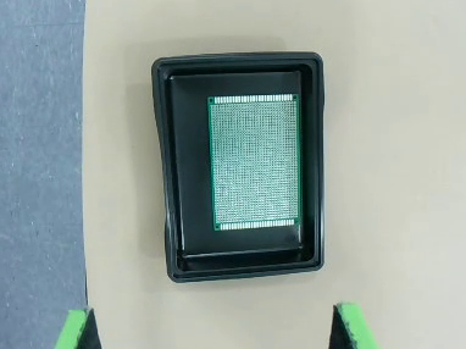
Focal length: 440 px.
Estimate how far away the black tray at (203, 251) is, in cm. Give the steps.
Physical size ≈ 18.9 cm
Edges: (236, 54), (250, 276)
Size in the image = √((250 - 236)² + (276 - 54)²) = 222 px
Depth = focal length × physical size / size in the image = 440 × 18.9 / 222 = 37.5 cm
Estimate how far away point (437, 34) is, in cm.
38.0
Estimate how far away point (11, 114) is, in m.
1.20
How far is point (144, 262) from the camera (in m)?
0.40
